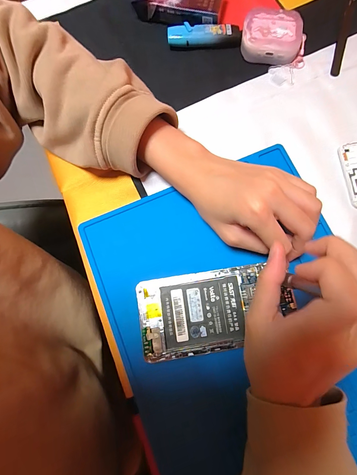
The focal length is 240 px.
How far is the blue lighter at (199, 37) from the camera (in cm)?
28.8
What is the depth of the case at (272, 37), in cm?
27.7
